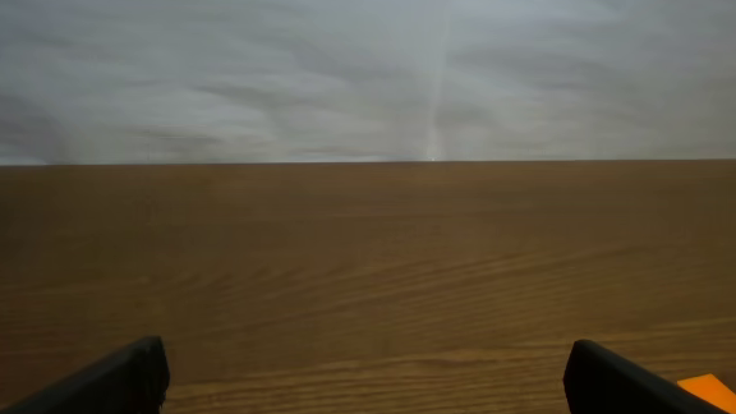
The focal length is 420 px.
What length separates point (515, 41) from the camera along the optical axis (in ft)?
2.028

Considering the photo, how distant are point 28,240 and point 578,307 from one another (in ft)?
1.803

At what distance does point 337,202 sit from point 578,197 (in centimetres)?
35.6

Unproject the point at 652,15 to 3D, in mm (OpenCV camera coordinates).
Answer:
(438, -294, 642)

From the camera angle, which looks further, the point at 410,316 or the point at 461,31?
the point at 461,31

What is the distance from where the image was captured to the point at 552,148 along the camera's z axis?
726mm

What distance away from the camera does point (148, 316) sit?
1.110 feet

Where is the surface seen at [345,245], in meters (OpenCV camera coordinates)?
(-0.024, 0.043, 0.453)

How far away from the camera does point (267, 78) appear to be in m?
0.574

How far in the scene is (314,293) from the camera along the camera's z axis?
38.0cm

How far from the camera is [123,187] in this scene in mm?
527

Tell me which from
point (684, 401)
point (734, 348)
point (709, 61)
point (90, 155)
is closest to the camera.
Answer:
point (684, 401)

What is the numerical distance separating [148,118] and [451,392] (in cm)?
51.8

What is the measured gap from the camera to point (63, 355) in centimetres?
29.7

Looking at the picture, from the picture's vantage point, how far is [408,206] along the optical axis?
0.545 meters

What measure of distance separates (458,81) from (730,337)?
0.444 m

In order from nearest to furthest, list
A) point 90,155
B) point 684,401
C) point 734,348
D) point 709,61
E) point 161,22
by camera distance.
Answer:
1. point 684,401
2. point 734,348
3. point 161,22
4. point 90,155
5. point 709,61

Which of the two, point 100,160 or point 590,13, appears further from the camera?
point 590,13

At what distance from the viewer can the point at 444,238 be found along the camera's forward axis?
483 mm

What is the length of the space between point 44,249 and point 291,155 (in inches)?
13.14

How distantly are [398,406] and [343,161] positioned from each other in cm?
43.3

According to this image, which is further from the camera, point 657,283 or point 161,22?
point 161,22

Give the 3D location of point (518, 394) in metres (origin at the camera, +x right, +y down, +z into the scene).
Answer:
(0.109, 0.137, 0.300)
